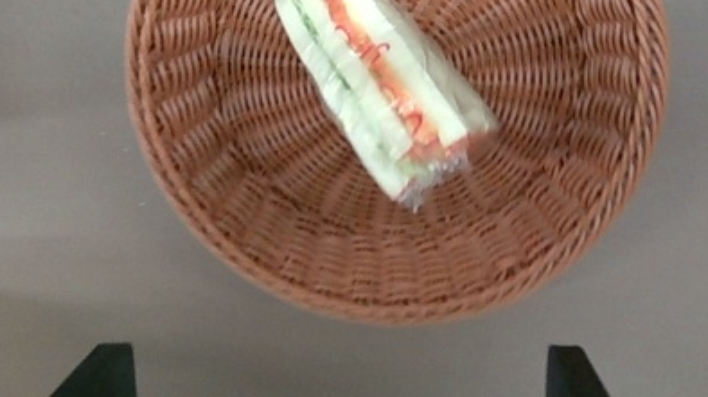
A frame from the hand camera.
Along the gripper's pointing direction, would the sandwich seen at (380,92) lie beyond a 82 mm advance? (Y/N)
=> Y
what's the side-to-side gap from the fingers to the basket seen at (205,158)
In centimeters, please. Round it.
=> 10 left
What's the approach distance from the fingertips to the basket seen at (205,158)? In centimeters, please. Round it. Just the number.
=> 26
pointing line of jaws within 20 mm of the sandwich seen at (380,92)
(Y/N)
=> N
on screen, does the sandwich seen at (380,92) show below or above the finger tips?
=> above
